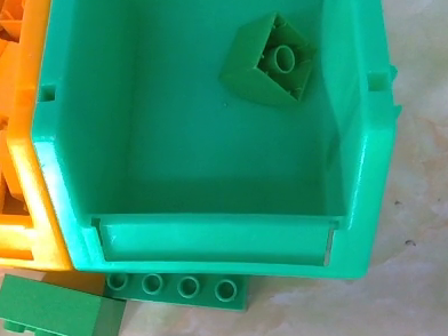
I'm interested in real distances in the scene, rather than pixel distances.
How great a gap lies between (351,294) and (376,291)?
11 millimetres

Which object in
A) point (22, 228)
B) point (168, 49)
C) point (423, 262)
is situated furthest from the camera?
point (168, 49)

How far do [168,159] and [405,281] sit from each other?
4.96 inches

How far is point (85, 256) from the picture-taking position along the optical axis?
17.7 cm

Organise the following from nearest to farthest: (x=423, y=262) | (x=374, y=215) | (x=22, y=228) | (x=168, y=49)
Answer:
(x=374, y=215) < (x=22, y=228) < (x=423, y=262) < (x=168, y=49)

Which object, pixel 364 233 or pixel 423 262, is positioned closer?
pixel 364 233

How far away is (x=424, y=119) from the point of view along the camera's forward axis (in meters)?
0.22

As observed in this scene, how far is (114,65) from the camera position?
0.707 ft

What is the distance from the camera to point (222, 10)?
255mm

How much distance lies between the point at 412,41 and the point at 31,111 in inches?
7.45

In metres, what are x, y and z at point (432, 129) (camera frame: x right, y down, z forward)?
(0.100, -0.018, 0.221)

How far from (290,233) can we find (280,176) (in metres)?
0.06

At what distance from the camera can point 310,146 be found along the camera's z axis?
0.730 ft

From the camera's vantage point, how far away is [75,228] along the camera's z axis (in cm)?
17.0

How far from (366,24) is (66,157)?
113 mm

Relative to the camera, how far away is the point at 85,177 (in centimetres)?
17.4

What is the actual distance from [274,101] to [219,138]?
1.31 inches

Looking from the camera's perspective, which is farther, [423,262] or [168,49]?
[168,49]

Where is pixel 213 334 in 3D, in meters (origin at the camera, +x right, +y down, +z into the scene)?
(-0.005, 0.077, 0.200)

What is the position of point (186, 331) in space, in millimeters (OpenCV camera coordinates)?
(-17, 76, 202)

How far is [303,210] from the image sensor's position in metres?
0.21

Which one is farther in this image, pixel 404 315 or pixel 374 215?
pixel 404 315

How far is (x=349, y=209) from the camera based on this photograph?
6.23 inches
